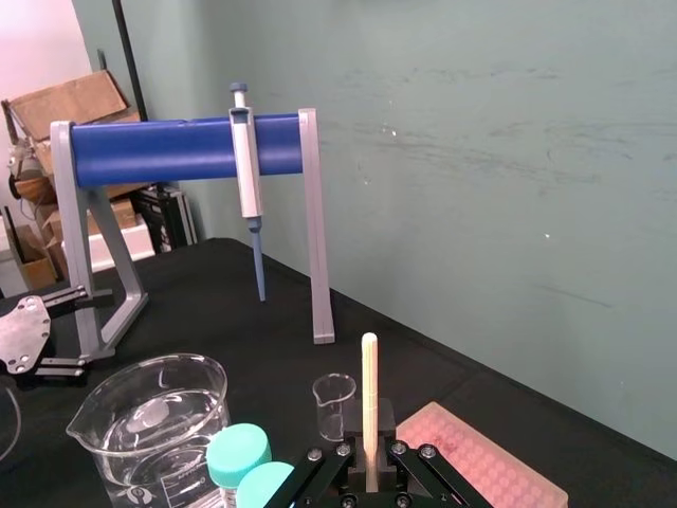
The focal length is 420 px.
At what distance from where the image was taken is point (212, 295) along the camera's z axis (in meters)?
0.654

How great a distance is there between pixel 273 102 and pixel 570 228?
781mm

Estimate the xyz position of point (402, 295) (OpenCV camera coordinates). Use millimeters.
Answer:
(136, 80, 950)

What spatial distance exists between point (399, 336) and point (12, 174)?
7.043 ft

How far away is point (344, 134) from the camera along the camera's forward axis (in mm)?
918

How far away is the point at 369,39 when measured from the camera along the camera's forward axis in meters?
0.784

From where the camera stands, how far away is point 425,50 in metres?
0.707

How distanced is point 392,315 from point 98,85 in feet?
4.637

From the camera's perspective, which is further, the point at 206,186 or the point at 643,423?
the point at 206,186

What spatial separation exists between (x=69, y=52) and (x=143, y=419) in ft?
8.373

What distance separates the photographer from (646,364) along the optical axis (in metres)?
0.598

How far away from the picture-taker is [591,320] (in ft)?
2.095

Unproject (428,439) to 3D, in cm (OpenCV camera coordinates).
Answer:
(6.5, 13.6, 31.4)

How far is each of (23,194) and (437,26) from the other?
1.920 m

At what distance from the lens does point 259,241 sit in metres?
0.483

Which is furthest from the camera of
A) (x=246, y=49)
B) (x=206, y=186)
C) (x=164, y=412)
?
(x=206, y=186)

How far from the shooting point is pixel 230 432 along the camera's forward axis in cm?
24.0

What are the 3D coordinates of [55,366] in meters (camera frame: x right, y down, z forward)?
(-0.240, 0.089, 0.345)

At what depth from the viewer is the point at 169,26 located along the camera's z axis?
1.377 m

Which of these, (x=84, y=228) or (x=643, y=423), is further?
(x=643, y=423)

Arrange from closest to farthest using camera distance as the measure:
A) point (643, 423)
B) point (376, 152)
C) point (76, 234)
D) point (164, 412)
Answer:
1. point (164, 412)
2. point (76, 234)
3. point (643, 423)
4. point (376, 152)

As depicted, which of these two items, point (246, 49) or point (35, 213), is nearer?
point (246, 49)

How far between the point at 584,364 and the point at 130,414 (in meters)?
0.664
